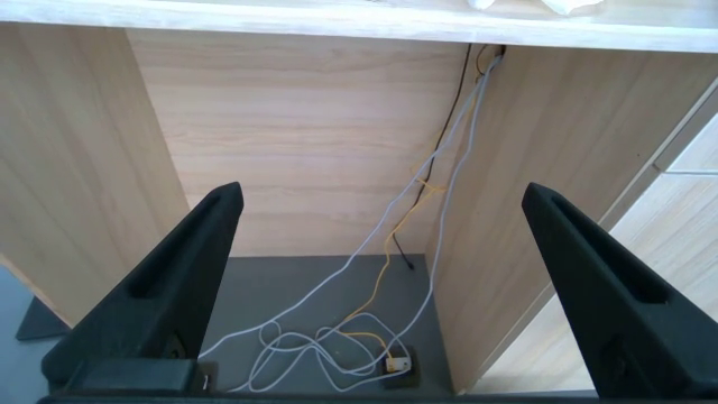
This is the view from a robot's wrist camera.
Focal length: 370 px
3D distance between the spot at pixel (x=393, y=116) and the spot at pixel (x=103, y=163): 60.0 cm
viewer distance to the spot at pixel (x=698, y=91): 37.3 cm
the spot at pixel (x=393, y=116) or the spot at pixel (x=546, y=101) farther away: the spot at pixel (x=393, y=116)
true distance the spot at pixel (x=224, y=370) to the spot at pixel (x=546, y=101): 99.3 cm
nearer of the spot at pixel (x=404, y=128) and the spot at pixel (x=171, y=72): the spot at pixel (x=171, y=72)
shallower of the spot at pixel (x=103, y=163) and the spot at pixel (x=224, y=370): the spot at pixel (x=103, y=163)
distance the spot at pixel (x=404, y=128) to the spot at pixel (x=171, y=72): 53.5 cm
